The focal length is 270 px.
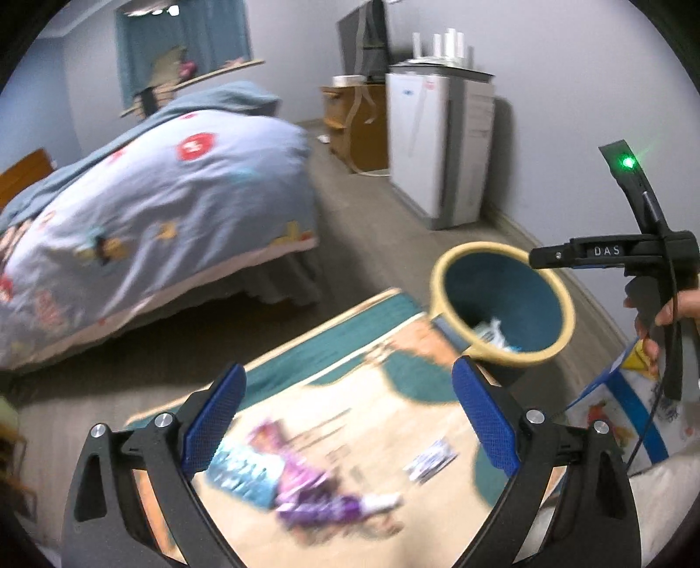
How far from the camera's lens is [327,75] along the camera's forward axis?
7.050 feet

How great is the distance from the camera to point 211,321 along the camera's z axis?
723 millimetres

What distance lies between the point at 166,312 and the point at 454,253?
0.652 metres

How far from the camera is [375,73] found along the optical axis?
40.43 inches

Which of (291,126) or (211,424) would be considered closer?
(211,424)

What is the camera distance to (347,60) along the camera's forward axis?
1256 millimetres

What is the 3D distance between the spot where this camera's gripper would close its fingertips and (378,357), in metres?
0.238

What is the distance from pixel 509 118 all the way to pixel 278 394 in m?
1.024

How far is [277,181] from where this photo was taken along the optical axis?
1.307 feet

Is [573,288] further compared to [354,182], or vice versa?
[354,182]

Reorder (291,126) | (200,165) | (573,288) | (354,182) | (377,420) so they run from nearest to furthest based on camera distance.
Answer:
(377,420) < (200,165) < (291,126) < (573,288) < (354,182)

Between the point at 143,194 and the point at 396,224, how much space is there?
843 millimetres

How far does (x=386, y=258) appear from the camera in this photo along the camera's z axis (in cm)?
86.5

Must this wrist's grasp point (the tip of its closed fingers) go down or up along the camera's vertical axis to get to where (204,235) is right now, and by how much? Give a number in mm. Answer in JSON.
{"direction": "up", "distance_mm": 127}

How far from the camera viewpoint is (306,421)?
11.91 inches

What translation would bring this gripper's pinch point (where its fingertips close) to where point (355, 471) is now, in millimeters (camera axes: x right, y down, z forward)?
(6, 174, 126)

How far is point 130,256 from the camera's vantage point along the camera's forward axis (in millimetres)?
409

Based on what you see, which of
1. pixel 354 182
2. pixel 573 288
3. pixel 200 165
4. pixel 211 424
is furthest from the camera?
pixel 354 182

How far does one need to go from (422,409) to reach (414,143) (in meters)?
0.877

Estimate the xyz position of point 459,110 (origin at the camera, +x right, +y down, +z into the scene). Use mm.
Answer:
(332, -544, 642)

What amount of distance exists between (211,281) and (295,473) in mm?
379

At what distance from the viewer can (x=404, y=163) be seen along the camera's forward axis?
980 mm

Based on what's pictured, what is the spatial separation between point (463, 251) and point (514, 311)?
0.196 meters

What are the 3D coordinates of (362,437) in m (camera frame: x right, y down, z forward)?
(0.014, 0.176, 0.285)

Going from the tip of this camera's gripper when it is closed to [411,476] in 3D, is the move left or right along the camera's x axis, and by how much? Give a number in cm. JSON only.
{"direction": "right", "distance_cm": 6.9}

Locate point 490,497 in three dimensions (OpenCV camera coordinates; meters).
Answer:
(0.159, 0.238, 0.206)

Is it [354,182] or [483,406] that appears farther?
[354,182]
